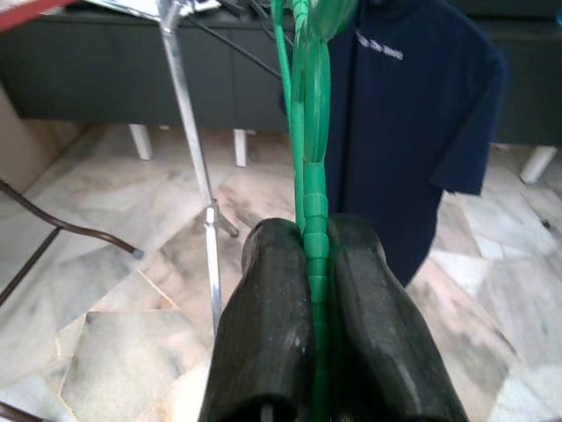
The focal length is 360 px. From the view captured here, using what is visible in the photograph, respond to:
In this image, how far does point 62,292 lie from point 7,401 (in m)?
0.259

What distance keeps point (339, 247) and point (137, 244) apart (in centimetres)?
107.7

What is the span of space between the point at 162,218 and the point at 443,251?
87.8 centimetres

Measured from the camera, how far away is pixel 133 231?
3.568 feet

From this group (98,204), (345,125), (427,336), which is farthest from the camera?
(98,204)

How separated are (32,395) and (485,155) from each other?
95.8 cm

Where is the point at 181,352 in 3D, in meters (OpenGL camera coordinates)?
(-0.241, -0.321, -0.823)

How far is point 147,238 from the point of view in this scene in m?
1.069

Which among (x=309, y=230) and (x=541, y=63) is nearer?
(x=309, y=230)

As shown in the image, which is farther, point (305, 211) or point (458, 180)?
point (458, 180)

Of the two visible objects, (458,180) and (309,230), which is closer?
(309,230)

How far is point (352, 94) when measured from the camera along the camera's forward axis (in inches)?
22.61

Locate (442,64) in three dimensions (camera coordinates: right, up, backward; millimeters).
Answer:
(206, 196, -463)

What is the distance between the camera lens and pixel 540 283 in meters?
1.006

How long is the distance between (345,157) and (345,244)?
1.990ft

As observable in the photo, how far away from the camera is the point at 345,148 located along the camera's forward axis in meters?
0.651

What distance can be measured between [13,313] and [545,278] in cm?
143.2

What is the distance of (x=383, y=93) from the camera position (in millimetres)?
536

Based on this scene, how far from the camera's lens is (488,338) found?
87.9cm

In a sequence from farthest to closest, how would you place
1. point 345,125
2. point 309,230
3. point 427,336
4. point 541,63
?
point 541,63
point 345,125
point 309,230
point 427,336

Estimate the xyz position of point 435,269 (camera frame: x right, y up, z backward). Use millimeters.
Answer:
(433, -161, -1026)

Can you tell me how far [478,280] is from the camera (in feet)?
3.293

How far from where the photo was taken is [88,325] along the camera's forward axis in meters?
0.859
